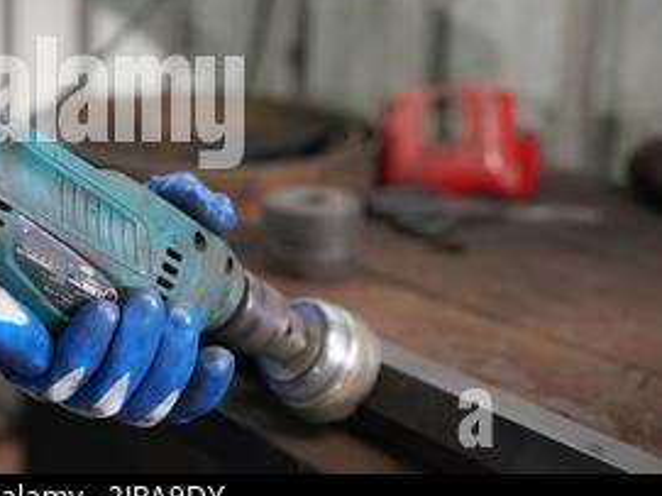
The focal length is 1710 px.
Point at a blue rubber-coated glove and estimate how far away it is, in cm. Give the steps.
Pixel: (140, 345)
Endpoints: (96, 416), (228, 199)
Size in the image = √((228 − 96)² + (416 − 199)²) = 254 px
Physical size ≈ 12.9 cm
Depth = focal length × physical size ÷ size in the image = 1710 × 12.9 ÷ 254 = 86.8 cm
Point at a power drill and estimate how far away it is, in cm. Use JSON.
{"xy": [103, 248], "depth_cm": 86.7}
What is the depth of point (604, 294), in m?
1.055
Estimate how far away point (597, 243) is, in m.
1.140
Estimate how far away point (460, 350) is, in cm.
98.5
